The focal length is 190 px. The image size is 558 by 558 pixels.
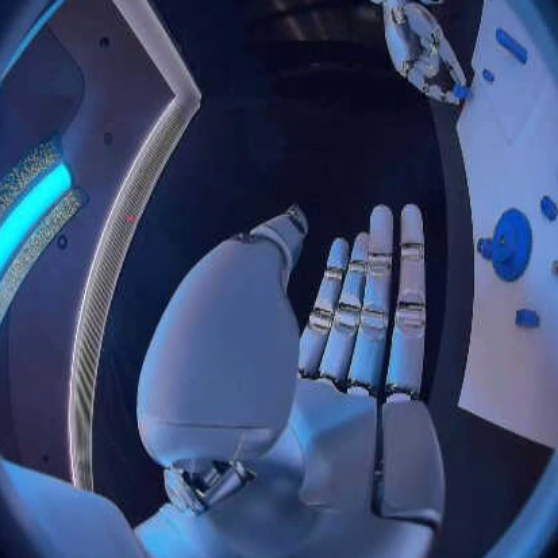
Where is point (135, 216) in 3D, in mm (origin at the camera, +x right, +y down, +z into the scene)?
(-863, -292, 882)

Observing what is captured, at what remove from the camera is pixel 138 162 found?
85.2 cm

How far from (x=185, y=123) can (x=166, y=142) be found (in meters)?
0.204

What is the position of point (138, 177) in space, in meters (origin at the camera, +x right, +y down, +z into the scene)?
(-0.869, -0.492, 0.867)

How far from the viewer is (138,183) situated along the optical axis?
0.870 meters

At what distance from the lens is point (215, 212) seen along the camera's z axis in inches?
26.73

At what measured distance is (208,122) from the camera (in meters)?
0.927

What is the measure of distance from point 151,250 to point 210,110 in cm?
83.9

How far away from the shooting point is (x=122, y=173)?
0.783m

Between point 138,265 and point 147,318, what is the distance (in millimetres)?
270

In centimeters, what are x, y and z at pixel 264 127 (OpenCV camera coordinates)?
(-6.7, -53.8, 71.1)

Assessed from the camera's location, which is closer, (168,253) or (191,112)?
(168,253)

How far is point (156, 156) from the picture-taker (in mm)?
933

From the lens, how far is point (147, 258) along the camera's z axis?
777 mm

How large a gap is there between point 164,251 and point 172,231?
0.274 ft

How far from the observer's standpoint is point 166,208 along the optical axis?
2.689ft

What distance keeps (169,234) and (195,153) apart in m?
0.413

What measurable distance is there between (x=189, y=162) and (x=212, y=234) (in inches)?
19.16

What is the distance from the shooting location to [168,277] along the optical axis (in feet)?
2.279
